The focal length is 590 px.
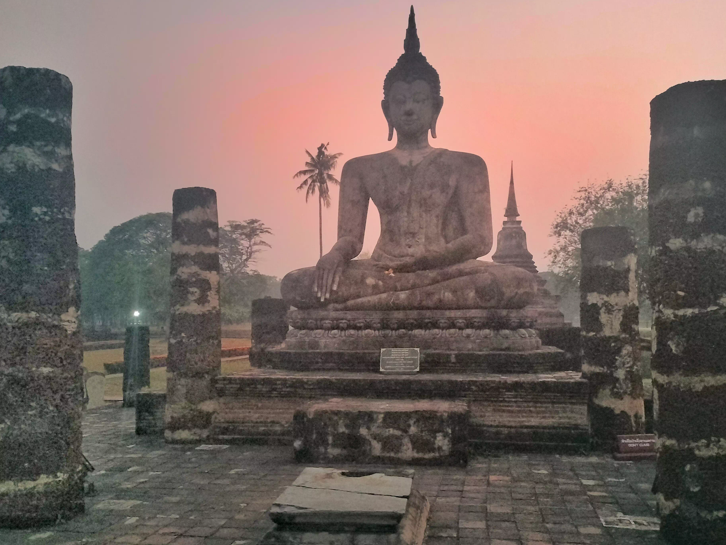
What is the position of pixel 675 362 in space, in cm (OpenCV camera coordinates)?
(203, 58, 379)

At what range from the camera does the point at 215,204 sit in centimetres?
806

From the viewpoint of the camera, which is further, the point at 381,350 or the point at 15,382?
the point at 381,350

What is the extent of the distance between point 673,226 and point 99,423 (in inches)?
324

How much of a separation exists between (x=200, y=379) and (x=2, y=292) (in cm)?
352

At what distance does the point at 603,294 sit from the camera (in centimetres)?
714

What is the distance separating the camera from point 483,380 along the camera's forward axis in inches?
270

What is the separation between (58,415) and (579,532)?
380 cm

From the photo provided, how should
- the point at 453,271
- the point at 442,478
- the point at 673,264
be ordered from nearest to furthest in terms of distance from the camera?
the point at 673,264, the point at 442,478, the point at 453,271

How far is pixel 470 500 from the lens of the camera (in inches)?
183

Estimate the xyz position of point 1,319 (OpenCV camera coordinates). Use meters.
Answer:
(-2.61, 0.34, 4.33)

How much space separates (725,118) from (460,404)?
141 inches

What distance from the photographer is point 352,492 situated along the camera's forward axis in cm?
392

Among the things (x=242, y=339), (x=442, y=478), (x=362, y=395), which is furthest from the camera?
(x=242, y=339)

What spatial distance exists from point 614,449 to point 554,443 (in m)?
0.65

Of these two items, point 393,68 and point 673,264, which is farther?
point 393,68

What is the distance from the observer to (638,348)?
695 cm

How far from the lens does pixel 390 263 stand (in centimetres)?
904

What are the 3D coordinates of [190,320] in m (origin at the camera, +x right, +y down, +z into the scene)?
(-2.21, 0.62, 7.65)

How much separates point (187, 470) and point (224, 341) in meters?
21.1

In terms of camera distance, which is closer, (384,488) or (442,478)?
(384,488)

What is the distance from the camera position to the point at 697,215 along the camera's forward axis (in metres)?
3.80

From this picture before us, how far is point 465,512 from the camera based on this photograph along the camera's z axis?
172 inches
